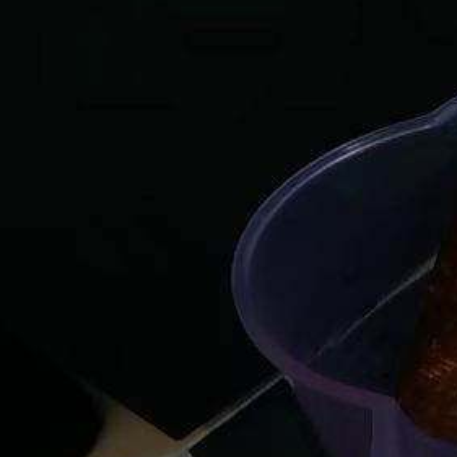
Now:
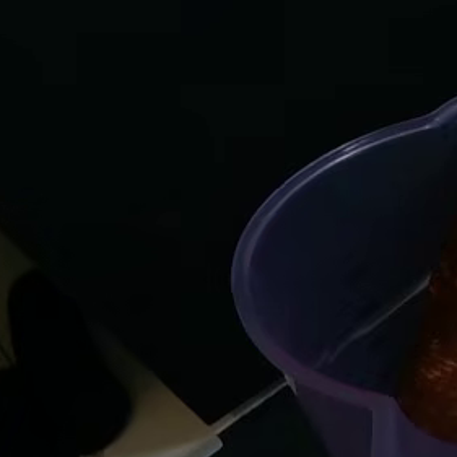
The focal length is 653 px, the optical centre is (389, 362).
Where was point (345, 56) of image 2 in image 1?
[275, 82]
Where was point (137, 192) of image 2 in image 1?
[65, 228]
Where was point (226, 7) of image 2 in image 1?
[137, 44]
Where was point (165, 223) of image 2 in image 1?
[100, 255]
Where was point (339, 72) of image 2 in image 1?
[270, 98]
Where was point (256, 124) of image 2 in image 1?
[186, 154]
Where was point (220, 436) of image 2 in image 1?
[191, 451]
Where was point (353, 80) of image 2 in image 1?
[288, 105]
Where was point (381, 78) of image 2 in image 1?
[318, 101]
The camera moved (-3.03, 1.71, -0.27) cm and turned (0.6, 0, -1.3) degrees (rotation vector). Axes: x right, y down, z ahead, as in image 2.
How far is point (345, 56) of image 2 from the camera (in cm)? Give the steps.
In image 1: (275, 82)
Lens distortion: small
Corrected for the turn = (275, 82) rotated by (-0.6, 0, 1.3) degrees = (282, 88)
Parallax in x = 282 − 345 = -63 px
Pixels from centre = 282 − 389 = -107 px
Depth = (focal length × move right − pixels from centre × move ahead) ÷ parallax = (653 × (-3.03) − (-107) × (-0.27)) ÷ (-63) = (-1978.59 − 28.89) ÷ (-63) = -2007.48 ÷ (-63) = 31.9 cm
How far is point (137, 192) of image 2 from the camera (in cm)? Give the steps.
In image 1: (65, 228)
Lens distortion: small
Corrected for the turn = (65, 228) rotated by (-0.6, 0, 1.3) degrees = (69, 228)
Parallax in x = 69 − 137 = -68 px
Pixels from centre = 69 − 389 = -320 px
Depth = (focal length × move right − pixels from centre × move ahead) ÷ parallax = (653 × (-3.03) − (-320) × (-0.27)) ÷ (-68) = (-1978.59 − 86.4) ÷ (-68) = -2064.99 ÷ (-68) = 30.4 cm
